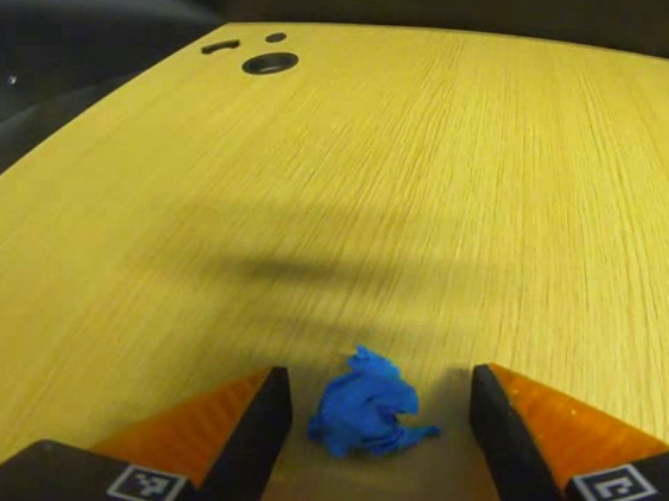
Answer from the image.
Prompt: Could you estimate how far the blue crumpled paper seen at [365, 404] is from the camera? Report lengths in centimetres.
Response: 14.7 centimetres

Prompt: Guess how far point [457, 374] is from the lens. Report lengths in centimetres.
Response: 16.1 centimetres

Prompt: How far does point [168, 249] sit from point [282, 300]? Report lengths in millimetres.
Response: 73 millimetres

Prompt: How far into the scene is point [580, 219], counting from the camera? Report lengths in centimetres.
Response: 21.0 centimetres

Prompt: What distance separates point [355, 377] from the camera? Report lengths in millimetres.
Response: 155 millimetres

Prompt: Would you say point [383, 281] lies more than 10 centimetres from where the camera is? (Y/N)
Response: Y

